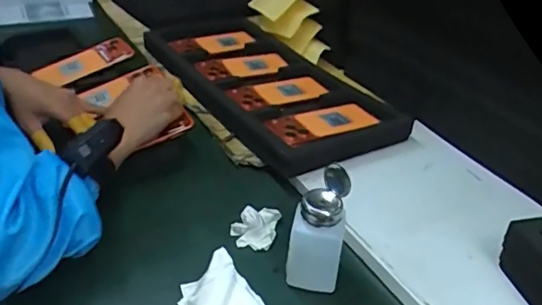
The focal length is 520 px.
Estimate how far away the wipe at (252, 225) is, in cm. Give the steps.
Edge pixels: (230, 226), (276, 226)
True size ≈ 5.3 cm
Size in the image = 276 − 230 = 46 px
Depth = focal length × true size ÷ size in the image = 520 × 5.3 ÷ 46 = 59.9 cm
